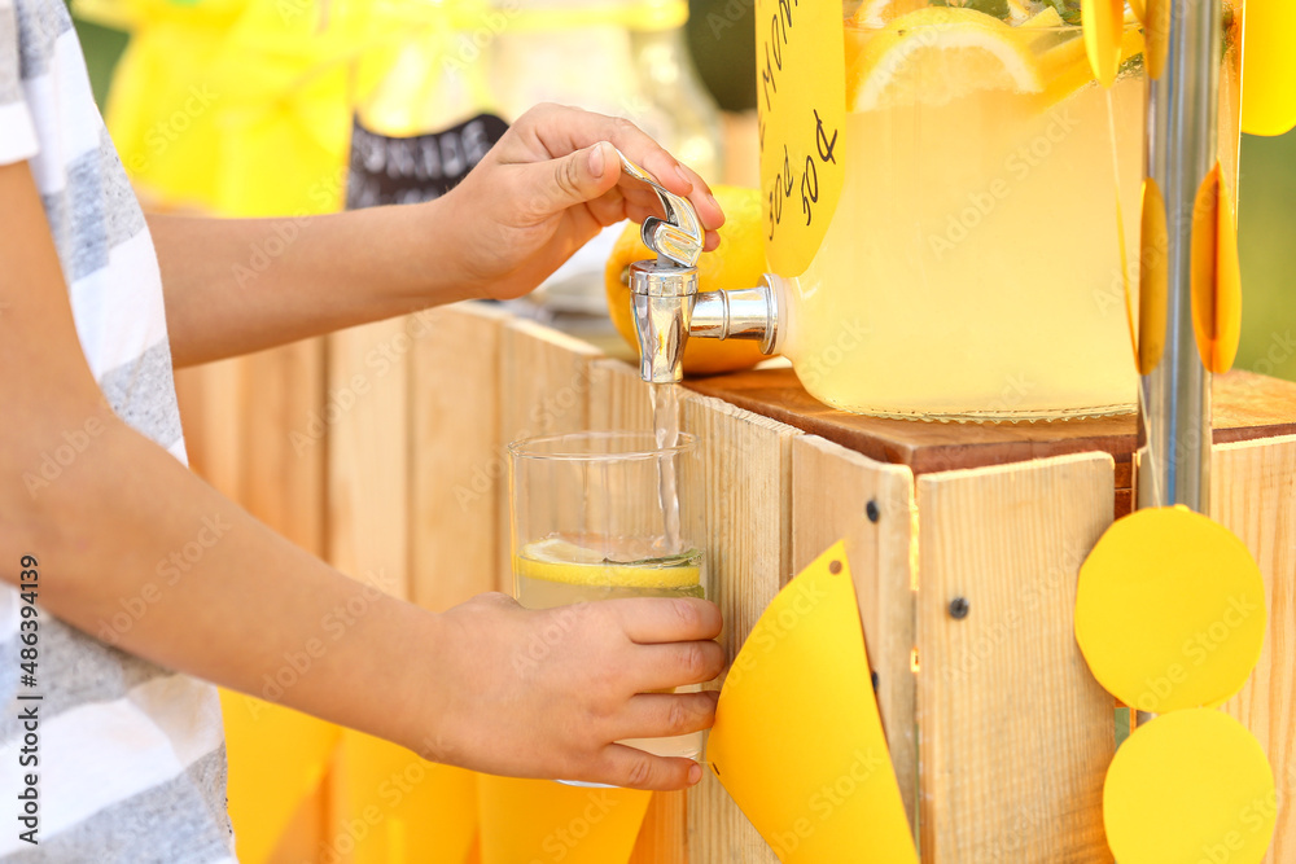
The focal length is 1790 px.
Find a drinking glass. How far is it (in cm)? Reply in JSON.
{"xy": [607, 527], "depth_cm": 64.9}
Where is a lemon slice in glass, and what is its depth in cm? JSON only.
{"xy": [604, 569], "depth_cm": 63.8}
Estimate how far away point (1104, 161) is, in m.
0.585
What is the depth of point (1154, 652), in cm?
56.0
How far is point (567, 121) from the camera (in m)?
0.731
